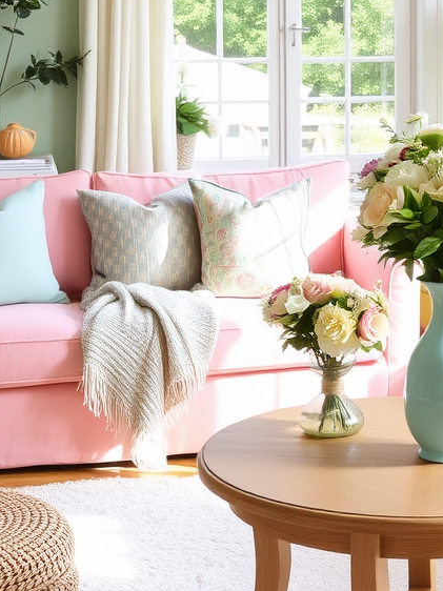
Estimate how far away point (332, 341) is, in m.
2.57
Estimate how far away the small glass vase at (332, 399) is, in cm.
263.3
